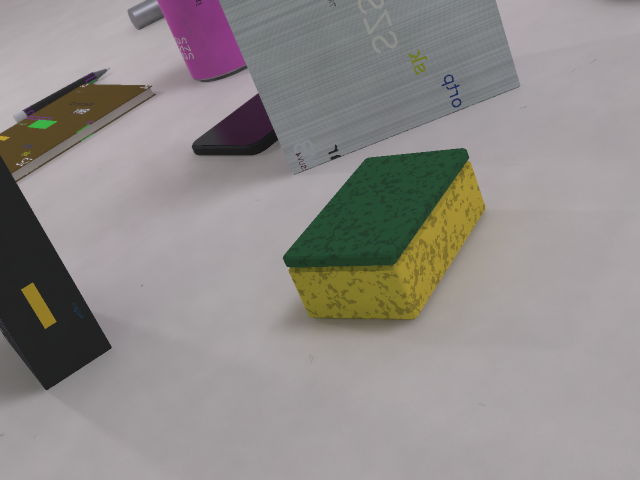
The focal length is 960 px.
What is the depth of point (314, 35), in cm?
55.6
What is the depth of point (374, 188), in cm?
45.2
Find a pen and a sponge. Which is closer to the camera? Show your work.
Pen: pixel (58, 95), depth ≈ 97.8 cm
Sponge: pixel (387, 236), depth ≈ 40.7 cm
Compare the depths: 40.7 < 97.8
Closer: sponge
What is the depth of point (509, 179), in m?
0.488
